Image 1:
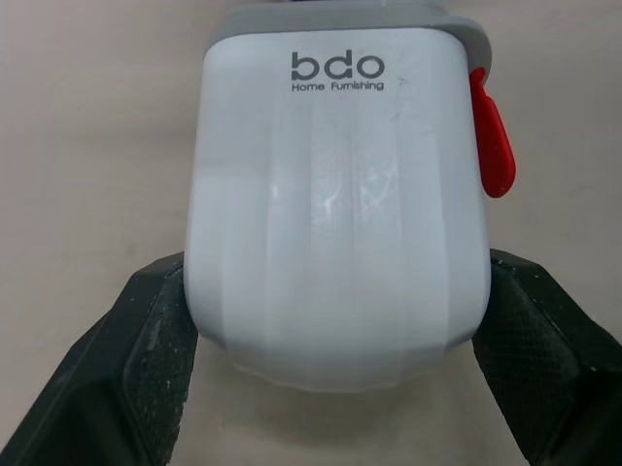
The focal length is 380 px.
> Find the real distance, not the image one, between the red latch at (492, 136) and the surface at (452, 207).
Approx. 2.6cm
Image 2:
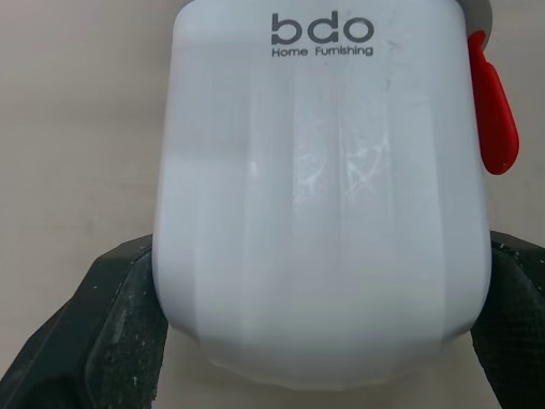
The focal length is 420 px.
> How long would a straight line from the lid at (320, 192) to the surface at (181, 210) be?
Approx. 2.4cm
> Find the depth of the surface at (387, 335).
Approx. 6.5cm
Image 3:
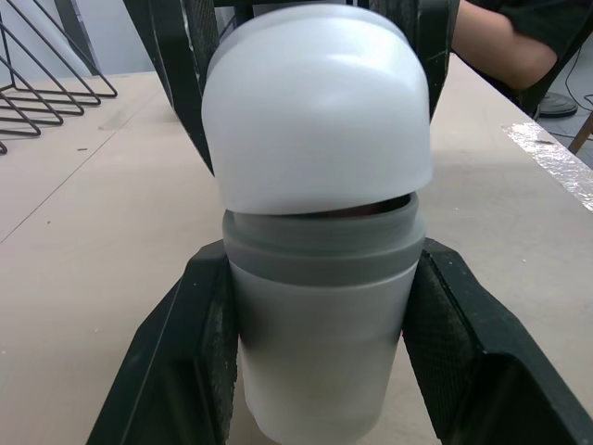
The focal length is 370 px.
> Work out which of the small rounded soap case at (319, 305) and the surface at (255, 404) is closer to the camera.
The small rounded soap case at (319, 305)
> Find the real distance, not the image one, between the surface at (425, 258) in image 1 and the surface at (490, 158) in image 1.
Approx. 3.4cm
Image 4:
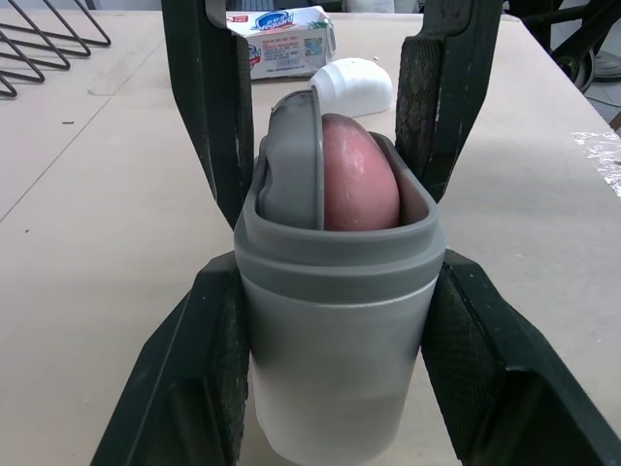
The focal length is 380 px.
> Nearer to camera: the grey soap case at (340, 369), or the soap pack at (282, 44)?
The grey soap case
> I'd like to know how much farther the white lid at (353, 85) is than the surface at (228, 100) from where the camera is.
Approx. 19.9cm
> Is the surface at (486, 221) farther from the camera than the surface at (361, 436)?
Yep
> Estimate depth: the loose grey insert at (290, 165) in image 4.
Approx. 7.0cm
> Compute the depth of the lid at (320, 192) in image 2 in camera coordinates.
Approx. 7.0cm
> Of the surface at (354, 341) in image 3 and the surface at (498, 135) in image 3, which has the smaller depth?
The surface at (354, 341) in image 3
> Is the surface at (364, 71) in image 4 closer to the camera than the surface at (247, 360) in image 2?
Nope
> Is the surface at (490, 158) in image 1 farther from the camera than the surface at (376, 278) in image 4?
Yep
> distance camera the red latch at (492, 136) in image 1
Approx. 8.5cm
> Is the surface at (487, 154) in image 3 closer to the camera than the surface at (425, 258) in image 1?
Nope
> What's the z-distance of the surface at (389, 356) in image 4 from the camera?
Approx. 7.4cm
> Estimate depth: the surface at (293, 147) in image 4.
Approx. 7.1cm
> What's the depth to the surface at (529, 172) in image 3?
Approx. 24.8cm
